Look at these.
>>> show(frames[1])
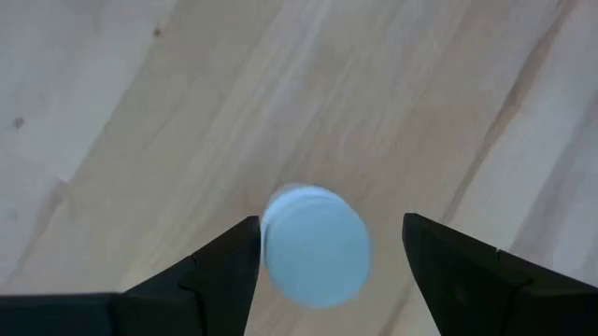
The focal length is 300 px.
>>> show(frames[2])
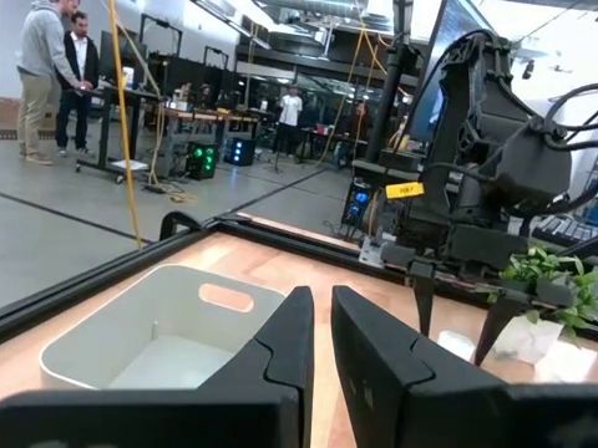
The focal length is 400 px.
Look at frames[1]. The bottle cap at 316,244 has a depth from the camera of 9.7 centimeters.
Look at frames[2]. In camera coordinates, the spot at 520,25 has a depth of 478.2 centimeters.
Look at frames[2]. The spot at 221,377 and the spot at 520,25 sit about 585.9 centimeters from each other.
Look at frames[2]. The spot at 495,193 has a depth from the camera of 38.8 centimeters.
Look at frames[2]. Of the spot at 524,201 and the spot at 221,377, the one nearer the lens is the spot at 221,377.
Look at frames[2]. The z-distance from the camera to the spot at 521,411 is 3.5 centimeters.
